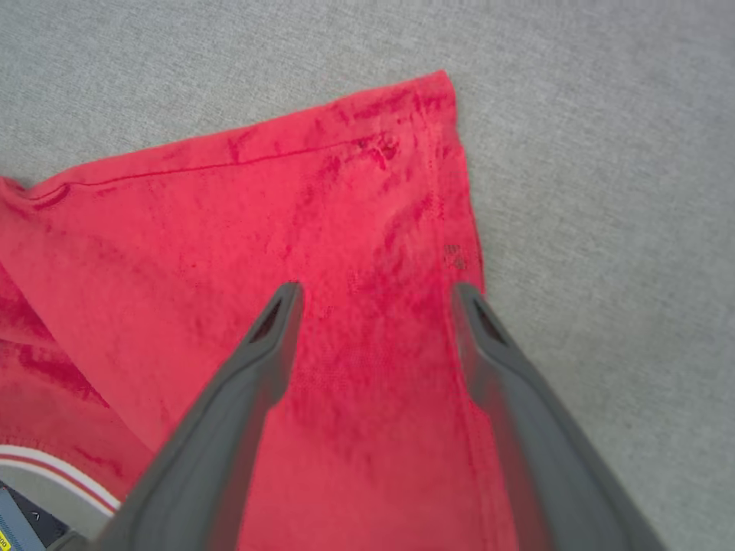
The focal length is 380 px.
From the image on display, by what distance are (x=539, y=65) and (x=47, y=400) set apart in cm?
30.8

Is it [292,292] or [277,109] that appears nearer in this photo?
[292,292]

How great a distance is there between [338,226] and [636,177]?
14.5 centimetres

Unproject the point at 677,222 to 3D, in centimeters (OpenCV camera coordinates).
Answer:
(14.9, -2.6, 17.6)

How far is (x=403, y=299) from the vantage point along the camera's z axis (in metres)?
0.179

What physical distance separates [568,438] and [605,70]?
19.2 centimetres

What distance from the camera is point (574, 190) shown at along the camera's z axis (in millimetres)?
178

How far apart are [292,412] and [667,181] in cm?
21.2

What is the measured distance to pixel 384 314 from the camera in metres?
0.180

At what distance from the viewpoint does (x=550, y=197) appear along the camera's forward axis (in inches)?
7.03

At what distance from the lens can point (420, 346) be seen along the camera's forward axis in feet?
0.586

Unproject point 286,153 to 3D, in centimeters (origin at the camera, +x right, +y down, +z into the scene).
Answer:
(-4.0, -6.1, 18.6)

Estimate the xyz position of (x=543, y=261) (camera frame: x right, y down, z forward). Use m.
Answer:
(0.084, -0.007, 0.178)

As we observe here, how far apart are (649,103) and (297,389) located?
22.2 centimetres

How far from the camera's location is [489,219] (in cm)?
18.0

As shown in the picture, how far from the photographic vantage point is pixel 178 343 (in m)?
0.181

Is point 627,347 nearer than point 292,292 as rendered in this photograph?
No

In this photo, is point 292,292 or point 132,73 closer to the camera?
point 292,292

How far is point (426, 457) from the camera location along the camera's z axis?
0.580 feet

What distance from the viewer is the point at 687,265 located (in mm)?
175

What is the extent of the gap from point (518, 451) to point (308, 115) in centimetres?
17.1
